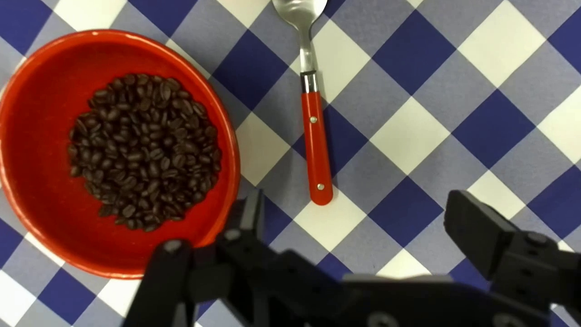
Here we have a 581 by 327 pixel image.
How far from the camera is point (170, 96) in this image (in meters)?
0.240

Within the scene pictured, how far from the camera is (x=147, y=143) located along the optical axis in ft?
0.805

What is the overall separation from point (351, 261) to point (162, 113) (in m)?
0.188

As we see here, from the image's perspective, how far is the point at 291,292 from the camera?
0.084 meters

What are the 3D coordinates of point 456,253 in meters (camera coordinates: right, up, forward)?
(0.134, -0.073, 0.268)

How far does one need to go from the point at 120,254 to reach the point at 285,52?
0.628 ft

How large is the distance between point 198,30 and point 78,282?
24.4 cm

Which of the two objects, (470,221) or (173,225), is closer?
(470,221)

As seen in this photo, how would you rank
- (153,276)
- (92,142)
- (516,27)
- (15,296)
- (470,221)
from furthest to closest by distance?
(15,296) → (92,142) → (516,27) → (470,221) → (153,276)

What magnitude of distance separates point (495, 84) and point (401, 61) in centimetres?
6.9

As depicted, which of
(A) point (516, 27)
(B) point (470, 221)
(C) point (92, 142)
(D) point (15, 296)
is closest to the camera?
(B) point (470, 221)

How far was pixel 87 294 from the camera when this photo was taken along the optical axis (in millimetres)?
300

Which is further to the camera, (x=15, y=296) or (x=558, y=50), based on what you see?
(x=15, y=296)

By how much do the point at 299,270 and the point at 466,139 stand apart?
209 millimetres

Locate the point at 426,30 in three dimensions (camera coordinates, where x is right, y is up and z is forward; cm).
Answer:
(9.6, 9.3, 23.4)

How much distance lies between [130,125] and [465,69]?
0.809 feet

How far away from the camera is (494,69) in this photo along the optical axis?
236 mm

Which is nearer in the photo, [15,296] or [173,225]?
[173,225]

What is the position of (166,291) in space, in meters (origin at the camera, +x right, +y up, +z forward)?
(-0.032, -0.033, 0.087)

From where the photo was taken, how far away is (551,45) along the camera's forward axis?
0.231m

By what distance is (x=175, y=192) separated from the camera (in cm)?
25.3

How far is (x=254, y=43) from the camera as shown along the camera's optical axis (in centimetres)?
24.4

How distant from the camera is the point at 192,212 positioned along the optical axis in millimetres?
257
